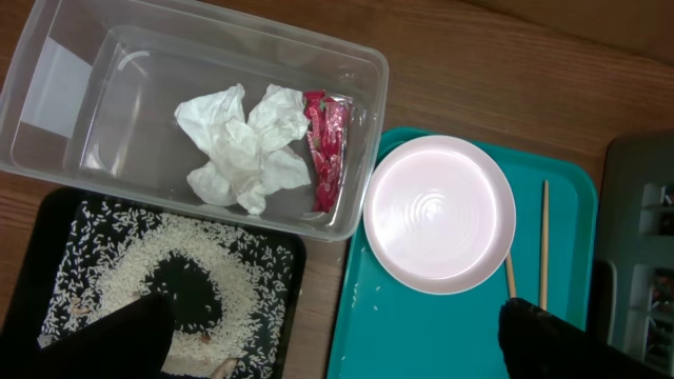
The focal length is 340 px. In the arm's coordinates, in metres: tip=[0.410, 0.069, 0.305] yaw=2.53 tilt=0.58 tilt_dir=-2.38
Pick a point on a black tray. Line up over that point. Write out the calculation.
Black tray: pixel (28, 304)
Where the gripper would land: (302, 250)
Error right in the image ≈ -0.282 m
Error up in the image ≈ -0.058 m
Image right, in the arm's axes = (cos(yaw), sin(yaw)) = (cos(2.53), sin(2.53)) = (-0.819, 0.574)
Image up, in the arm's axes = (-sin(yaw), cos(yaw)) = (-0.574, -0.819)
Move = error right × image right + error up × image up = -0.282 × (-0.819, 0.574) + (-0.058) × (-0.574, -0.819) = (0.264, -0.114) m
Target = tip + move = (0.410, 0.069) + (0.264, -0.114) = (0.674, -0.045) m
Distance to move = √(0.264² + (-0.114)²) = 0.288 m
Lined up before the move (within 0.02 m)? 0.288 ≥ 0.02, so no
